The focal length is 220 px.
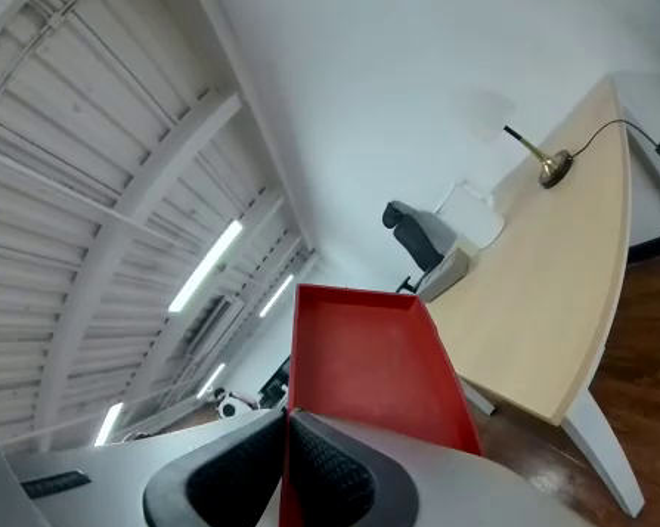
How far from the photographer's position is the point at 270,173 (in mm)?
3007

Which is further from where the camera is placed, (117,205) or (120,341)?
(120,341)

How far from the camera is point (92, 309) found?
1.403m

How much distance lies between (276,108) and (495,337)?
7.494 ft

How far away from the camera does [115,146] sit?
4.080ft

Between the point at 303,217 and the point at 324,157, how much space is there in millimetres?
2202

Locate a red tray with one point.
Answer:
(369, 353)

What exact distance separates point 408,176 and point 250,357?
4.866m

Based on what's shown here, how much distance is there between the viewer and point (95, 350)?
1839 millimetres

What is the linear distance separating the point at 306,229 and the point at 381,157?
322.4 centimetres

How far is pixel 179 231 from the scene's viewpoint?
2404 mm

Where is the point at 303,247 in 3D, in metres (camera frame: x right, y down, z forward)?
(-0.636, -0.401, 5.440)

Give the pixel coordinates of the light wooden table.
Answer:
(555, 315)

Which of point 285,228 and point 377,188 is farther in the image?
point 285,228

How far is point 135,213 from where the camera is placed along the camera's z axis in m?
1.456

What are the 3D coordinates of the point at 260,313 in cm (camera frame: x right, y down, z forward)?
(-156.6, 113.2, 481.8)

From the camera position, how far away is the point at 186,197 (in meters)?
2.240

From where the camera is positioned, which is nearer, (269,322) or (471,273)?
(471,273)

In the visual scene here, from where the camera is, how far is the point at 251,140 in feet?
7.903
